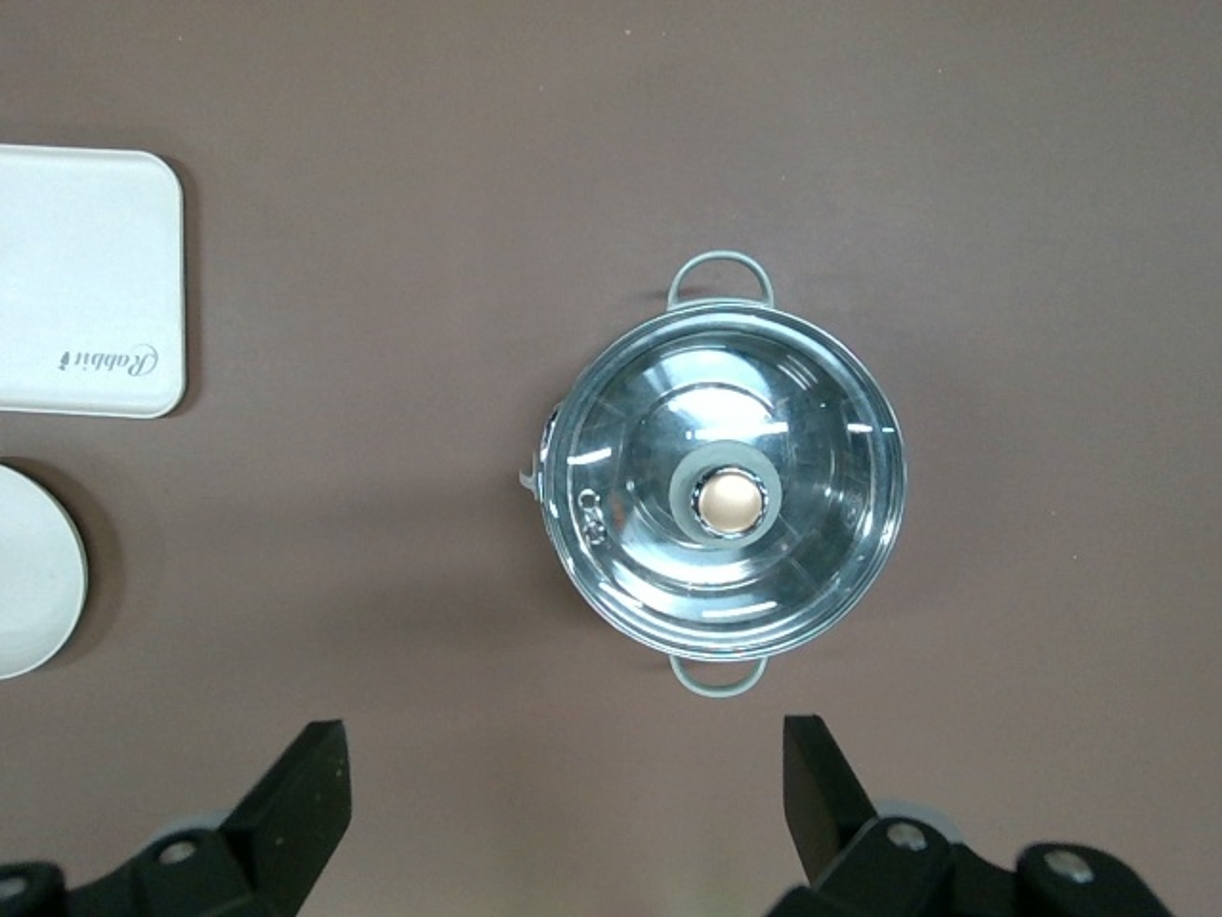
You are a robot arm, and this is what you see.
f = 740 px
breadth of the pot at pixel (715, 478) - 25 centimeters
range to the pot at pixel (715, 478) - 46 centimeters
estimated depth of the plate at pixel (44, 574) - 65 centimeters
